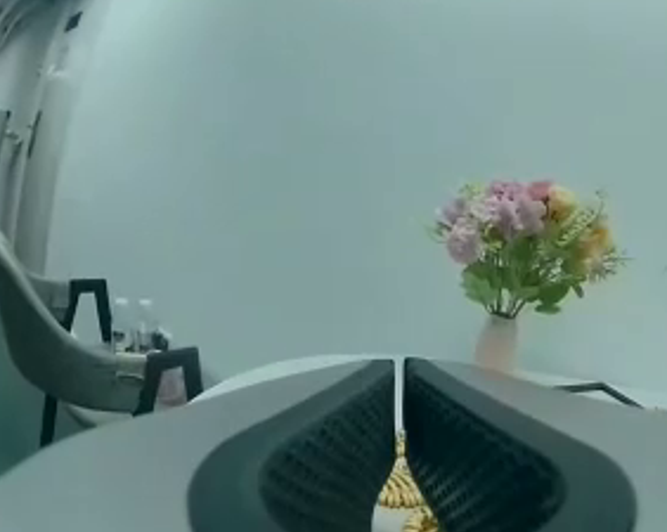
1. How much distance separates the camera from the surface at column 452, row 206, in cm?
41.3 centimeters.
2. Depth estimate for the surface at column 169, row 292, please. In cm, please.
117.6 centimeters.
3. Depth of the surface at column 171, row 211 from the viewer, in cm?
116.2 centimeters.
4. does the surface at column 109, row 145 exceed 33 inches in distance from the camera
Yes.
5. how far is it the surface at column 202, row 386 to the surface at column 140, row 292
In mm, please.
639 millimeters.
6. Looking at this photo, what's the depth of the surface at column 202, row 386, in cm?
81.0 centimeters.
